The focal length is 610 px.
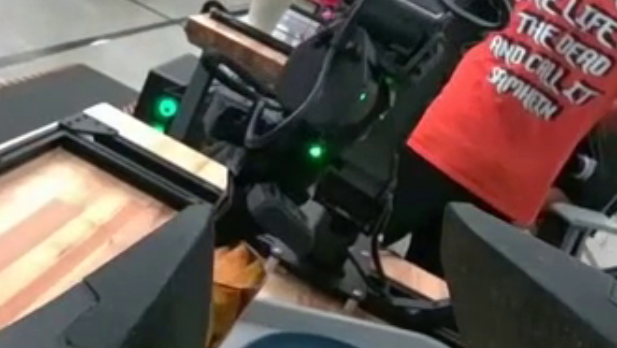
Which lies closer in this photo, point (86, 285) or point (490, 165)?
point (86, 285)

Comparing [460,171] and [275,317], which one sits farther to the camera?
[460,171]

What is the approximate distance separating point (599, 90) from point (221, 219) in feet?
3.347

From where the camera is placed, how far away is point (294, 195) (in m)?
0.507

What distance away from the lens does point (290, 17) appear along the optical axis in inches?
81.38

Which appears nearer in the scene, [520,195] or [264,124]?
[264,124]

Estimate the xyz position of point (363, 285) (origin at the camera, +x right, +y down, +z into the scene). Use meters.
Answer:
(0.067, 0.137, 0.771)

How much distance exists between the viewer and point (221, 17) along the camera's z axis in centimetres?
197.3

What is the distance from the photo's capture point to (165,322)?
2.91 inches

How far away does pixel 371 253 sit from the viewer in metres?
0.788

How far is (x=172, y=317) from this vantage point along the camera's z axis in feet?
0.255

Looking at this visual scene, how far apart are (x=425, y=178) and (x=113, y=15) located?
378.0 cm

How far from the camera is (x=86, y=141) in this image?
0.788 meters

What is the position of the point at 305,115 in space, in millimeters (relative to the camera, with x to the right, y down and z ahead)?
(-3, -42, 427)

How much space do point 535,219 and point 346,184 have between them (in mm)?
969

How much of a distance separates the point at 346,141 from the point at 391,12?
11.2cm

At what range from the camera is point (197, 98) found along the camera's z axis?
7.256ft
